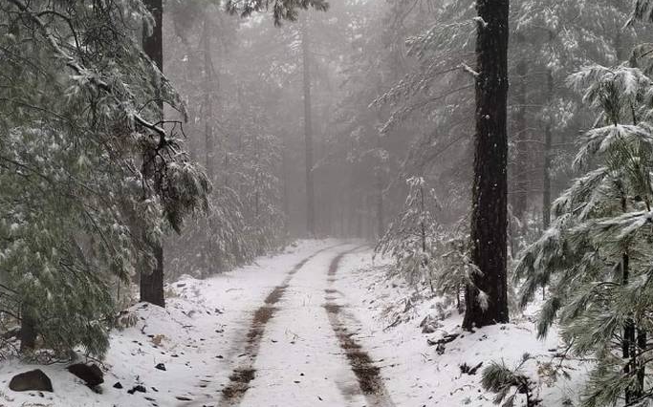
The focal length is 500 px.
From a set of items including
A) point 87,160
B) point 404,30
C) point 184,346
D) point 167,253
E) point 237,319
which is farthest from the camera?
point 167,253

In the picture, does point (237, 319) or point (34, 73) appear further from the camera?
point (237, 319)

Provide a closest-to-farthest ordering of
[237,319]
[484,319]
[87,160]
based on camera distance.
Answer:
[87,160] < [484,319] < [237,319]

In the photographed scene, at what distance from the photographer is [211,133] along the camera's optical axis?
2561 centimetres

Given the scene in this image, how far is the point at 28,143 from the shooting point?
639 centimetres

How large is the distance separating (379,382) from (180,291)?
9.10 meters

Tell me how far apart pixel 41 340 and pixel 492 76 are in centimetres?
796

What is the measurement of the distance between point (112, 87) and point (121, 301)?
22.8 feet

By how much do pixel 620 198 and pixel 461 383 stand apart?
4031 millimetres

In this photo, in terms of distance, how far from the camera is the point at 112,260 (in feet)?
24.1

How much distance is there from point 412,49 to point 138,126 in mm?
8570

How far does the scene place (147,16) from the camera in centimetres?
921

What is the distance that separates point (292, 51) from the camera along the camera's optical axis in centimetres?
4223

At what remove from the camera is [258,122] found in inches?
1353

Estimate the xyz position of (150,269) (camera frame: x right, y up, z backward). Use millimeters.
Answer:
(-3063, -1155, -8568)

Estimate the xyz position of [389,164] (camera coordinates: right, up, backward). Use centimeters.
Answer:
(465, 287, -3672)

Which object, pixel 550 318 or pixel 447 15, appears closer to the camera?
pixel 550 318

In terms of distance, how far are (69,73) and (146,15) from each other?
1887mm

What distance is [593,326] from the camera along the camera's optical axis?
143 inches

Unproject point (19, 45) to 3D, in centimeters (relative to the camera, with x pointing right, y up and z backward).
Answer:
(-424, 218, -670)

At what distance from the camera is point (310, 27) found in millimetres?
41239

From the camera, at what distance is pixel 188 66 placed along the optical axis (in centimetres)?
2691
